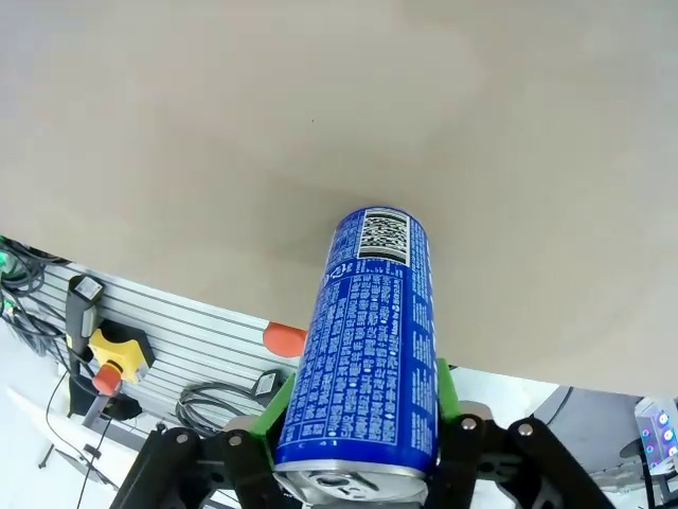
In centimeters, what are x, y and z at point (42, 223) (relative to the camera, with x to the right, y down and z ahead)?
(-22.4, -3.4, 24.2)

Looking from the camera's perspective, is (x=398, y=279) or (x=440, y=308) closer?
(x=398, y=279)

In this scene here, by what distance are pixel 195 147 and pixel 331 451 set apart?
0.507ft

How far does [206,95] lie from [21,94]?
0.477 ft

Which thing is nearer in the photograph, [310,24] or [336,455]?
[336,455]

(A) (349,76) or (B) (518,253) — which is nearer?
(A) (349,76)

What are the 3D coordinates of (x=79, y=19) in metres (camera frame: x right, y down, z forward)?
(-0.129, -0.128, 0.139)

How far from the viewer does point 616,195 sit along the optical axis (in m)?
0.145

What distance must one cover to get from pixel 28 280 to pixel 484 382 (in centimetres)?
62.8

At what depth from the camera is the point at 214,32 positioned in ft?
0.459

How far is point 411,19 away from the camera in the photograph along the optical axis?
124 millimetres

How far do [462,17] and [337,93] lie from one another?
61 millimetres

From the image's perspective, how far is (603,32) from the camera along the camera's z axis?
0.339 feet

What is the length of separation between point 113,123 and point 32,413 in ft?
3.214

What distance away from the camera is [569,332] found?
0.203 m

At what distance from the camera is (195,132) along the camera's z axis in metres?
0.173

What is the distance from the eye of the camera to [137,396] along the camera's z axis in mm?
651

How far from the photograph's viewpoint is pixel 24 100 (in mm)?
174

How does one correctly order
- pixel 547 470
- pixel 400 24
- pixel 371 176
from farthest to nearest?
pixel 371 176 > pixel 400 24 > pixel 547 470

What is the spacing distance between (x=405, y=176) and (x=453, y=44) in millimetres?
63

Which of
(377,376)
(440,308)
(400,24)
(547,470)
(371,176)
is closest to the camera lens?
(547,470)

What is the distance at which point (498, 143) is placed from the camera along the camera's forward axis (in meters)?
0.147

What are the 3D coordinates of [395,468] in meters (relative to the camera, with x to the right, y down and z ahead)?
(0.016, 0.047, 0.081)
